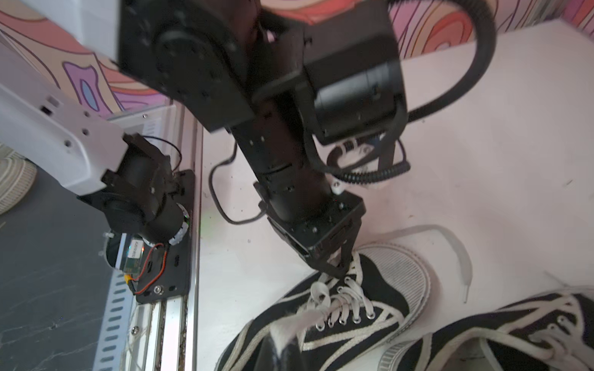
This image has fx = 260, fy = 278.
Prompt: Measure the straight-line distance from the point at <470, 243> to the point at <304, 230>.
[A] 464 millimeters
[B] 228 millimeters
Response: B

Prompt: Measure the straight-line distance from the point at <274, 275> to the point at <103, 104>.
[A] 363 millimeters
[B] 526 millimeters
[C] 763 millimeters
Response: B

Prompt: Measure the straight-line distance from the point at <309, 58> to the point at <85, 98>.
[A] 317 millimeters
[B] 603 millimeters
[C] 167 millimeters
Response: B

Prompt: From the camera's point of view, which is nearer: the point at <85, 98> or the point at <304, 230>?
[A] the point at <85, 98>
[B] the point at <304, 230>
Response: B

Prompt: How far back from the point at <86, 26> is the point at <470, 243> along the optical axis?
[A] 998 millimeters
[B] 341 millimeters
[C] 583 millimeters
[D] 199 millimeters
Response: D

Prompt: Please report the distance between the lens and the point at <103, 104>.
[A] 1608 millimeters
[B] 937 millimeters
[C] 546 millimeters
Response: C

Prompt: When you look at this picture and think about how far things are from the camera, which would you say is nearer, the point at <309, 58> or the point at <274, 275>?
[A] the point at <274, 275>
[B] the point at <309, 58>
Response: B

